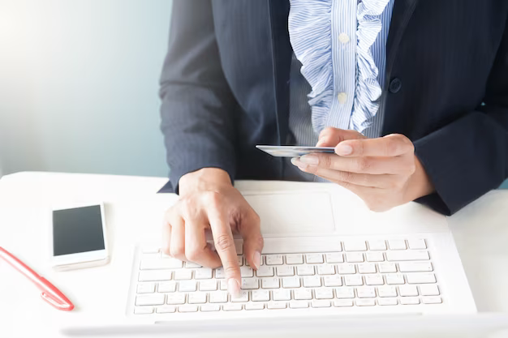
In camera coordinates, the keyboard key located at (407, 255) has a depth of 707 mm.
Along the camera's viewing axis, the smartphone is 741 mm out.
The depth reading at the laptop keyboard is 684 mm.
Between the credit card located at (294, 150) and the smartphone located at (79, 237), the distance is 262 mm.
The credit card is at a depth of 627 mm.
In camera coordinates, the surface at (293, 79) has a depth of 825 mm.
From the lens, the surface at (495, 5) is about 751 mm away.
